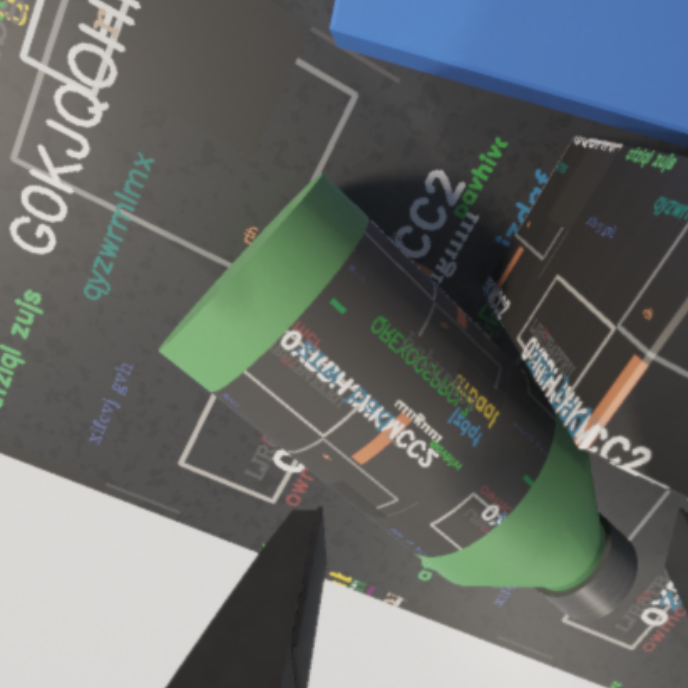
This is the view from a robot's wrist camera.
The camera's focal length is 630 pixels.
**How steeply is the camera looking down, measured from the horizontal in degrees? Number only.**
68

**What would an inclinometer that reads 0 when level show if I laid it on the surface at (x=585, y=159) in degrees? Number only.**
90

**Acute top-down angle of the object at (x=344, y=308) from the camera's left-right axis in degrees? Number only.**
44

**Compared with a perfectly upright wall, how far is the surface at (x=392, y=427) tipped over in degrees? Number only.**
83

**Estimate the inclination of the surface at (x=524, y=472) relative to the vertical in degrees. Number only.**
59

